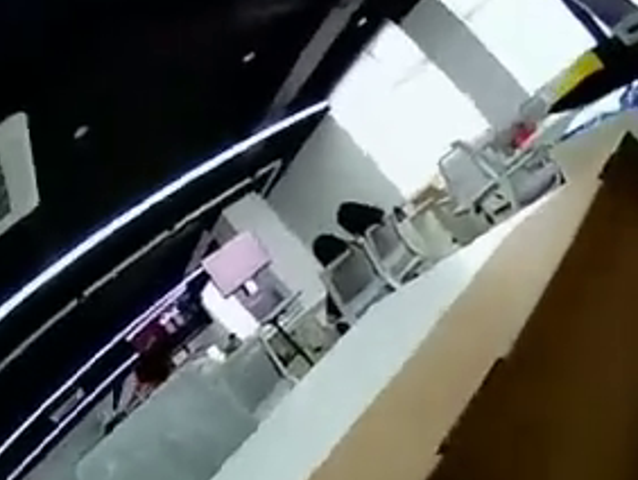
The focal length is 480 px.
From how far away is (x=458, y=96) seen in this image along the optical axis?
481.6 centimetres

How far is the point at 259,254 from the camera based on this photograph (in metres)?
3.95

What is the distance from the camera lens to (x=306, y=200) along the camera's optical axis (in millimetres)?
5408

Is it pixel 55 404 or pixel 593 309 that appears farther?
pixel 55 404

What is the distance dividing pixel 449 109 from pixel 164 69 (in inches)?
120.99

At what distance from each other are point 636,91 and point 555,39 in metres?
4.46

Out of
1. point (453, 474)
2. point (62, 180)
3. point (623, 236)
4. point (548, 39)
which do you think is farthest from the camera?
point (548, 39)

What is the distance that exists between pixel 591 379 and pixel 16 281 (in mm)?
4243

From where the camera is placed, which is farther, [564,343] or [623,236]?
[623,236]

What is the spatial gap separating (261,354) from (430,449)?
2.65 metres

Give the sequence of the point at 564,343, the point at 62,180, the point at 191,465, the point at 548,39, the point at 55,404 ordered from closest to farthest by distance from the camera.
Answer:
1. the point at 564,343
2. the point at 191,465
3. the point at 62,180
4. the point at 548,39
5. the point at 55,404

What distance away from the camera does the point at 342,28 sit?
14.982 feet

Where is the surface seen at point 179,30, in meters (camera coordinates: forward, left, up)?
(2.951, 0.964, 1.454)

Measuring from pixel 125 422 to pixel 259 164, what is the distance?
4.50 meters

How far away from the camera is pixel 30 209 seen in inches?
103.99

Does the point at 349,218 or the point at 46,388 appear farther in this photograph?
the point at 46,388

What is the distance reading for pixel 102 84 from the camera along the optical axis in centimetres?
275.4

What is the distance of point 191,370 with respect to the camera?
115.8 cm

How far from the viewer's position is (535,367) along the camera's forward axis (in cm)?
14.5

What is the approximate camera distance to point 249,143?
5013 millimetres

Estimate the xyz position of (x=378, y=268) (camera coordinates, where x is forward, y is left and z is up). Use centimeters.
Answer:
(337.3, -42.7, -19.9)

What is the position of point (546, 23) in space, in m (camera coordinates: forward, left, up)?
(3.867, -2.081, 2.166)

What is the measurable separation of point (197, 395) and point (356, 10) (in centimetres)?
463.4
